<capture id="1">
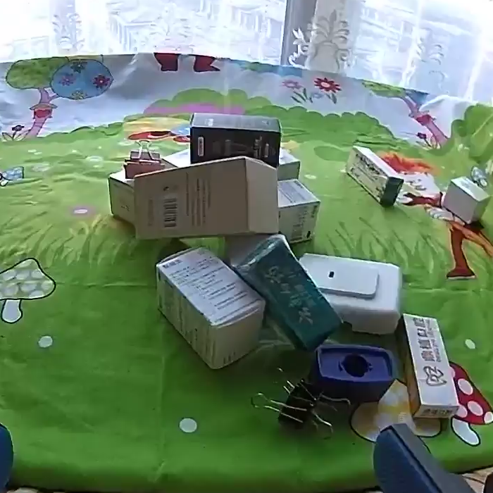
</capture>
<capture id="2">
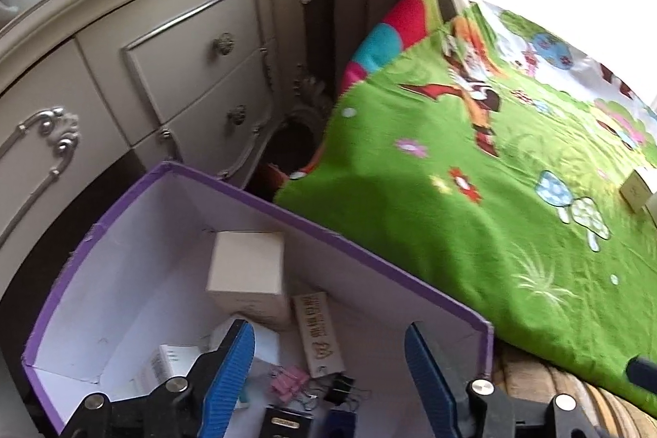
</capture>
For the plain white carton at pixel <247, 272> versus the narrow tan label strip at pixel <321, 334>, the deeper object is the narrow tan label strip.
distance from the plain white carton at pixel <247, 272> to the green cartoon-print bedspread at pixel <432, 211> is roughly 0.133 metres
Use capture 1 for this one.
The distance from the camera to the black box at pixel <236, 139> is 0.377 metres.
